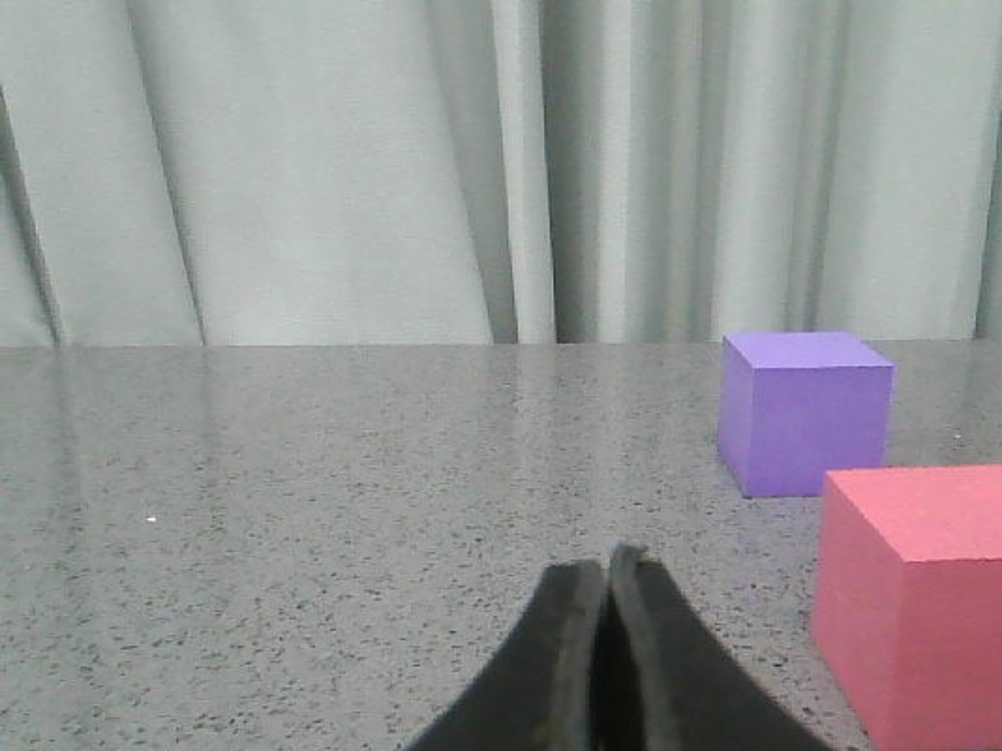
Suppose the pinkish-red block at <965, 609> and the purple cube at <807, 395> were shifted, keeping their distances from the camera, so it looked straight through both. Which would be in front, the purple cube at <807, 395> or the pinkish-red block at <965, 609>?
The pinkish-red block.

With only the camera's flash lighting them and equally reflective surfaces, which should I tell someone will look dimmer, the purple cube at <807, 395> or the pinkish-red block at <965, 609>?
The purple cube.

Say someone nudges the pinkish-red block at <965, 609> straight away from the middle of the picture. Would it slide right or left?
Right.

